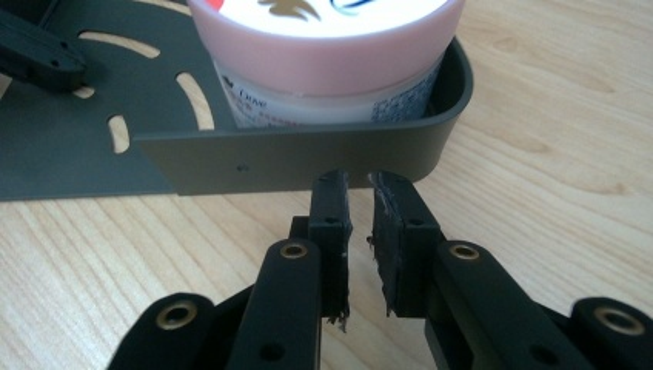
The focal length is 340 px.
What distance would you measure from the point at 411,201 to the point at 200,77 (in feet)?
0.468

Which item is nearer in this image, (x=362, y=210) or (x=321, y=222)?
(x=321, y=222)

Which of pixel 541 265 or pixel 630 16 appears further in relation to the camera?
pixel 630 16

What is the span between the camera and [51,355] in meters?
0.116

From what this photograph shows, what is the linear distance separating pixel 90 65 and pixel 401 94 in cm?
17.6

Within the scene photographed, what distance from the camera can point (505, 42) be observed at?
19.3 centimetres

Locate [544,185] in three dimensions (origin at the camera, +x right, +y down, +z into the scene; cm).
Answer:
(9.7, 0.1, 14.7)

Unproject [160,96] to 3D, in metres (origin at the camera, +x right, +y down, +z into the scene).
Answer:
(-0.085, -0.046, 0.172)

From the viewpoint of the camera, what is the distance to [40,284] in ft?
0.421

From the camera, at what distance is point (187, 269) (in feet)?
0.428

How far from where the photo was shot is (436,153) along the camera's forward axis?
0.420 ft

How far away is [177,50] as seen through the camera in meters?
0.190

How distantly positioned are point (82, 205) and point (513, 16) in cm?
25.6

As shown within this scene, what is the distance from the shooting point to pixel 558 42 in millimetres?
193

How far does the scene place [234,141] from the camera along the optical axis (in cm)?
11.3

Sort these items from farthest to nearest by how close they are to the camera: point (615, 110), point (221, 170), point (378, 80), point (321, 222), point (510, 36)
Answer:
1. point (510, 36)
2. point (615, 110)
3. point (221, 170)
4. point (378, 80)
5. point (321, 222)

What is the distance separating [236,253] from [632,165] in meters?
0.180

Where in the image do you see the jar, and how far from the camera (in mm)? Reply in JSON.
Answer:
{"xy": [324, 63], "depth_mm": 93}
